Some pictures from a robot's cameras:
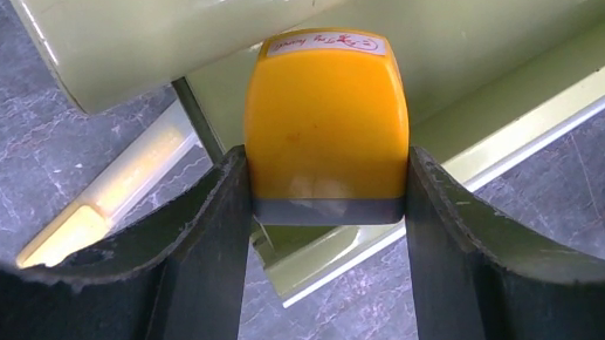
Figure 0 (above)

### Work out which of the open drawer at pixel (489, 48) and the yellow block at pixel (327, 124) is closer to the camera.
the yellow block

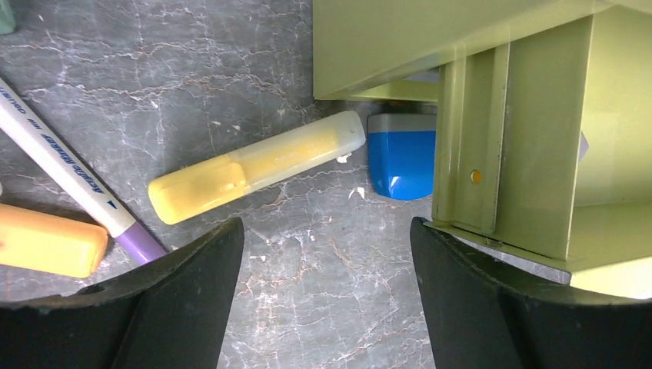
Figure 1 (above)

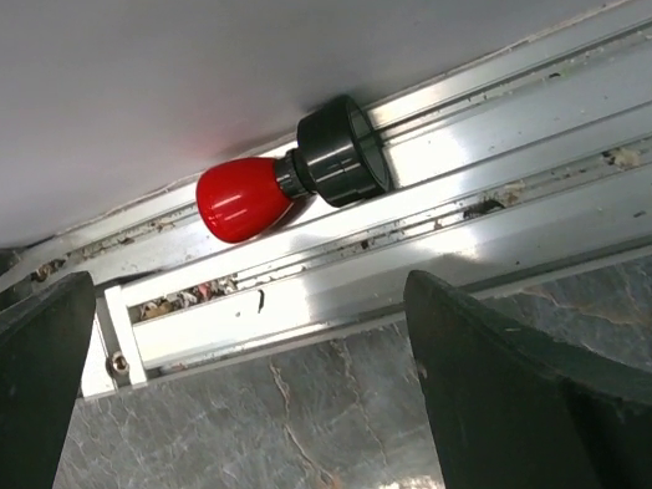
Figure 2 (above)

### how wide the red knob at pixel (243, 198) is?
1.4 in

